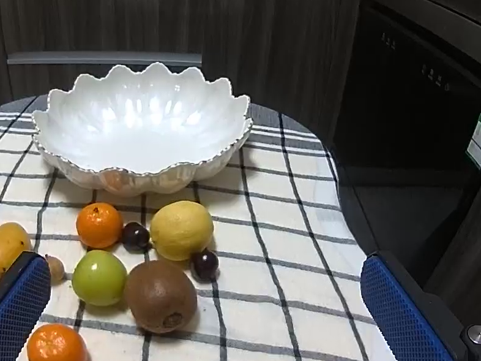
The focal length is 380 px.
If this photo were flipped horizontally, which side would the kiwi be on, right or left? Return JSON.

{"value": "right"}

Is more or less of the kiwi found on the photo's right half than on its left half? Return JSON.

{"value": "less"}

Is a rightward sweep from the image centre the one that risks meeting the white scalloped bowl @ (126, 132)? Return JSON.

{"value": "no"}

